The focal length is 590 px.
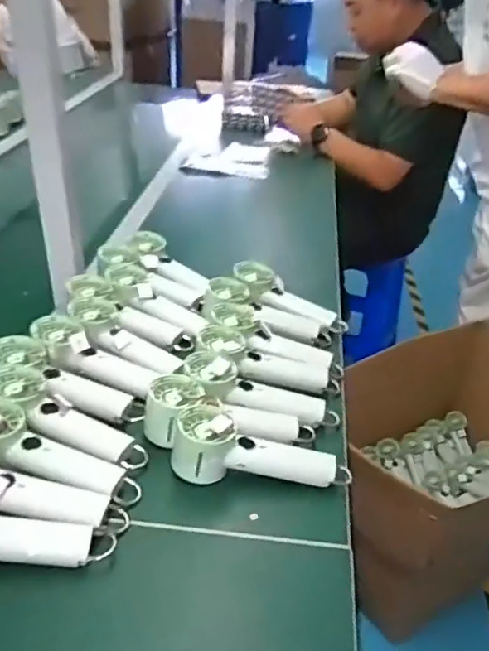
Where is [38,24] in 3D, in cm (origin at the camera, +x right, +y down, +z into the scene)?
(-23.2, -32.7, 76.3)

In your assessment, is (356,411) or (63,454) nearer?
(63,454)

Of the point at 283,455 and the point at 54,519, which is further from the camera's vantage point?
the point at 283,455

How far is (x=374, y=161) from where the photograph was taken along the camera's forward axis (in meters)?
1.674

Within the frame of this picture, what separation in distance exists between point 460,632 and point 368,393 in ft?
2.647

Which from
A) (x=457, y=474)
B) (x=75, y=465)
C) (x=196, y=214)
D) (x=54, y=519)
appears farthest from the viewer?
(x=196, y=214)

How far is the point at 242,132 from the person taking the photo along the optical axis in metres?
1.959

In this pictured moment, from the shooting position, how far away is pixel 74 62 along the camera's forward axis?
7.878 feet

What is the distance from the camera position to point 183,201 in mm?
2074

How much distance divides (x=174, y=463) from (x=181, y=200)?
1.552 metres

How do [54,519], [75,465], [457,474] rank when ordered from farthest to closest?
[457,474] > [75,465] > [54,519]

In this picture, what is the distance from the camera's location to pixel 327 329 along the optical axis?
0.896 metres

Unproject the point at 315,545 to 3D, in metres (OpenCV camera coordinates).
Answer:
(0.071, 0.219, 0.550)

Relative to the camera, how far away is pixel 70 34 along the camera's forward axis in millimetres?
2345

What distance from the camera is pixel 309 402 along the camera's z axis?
708 mm

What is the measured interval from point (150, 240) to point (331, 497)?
569mm

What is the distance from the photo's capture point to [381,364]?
5.919 feet

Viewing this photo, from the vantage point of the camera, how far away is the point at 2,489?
1.758 ft

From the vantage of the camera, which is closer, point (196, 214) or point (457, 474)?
point (457, 474)

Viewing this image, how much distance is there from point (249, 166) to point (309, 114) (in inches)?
11.90

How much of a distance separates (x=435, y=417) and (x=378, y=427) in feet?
0.615

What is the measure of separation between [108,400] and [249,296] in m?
0.296

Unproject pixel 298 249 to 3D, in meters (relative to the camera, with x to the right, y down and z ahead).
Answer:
(0.173, -0.220, 1.953)
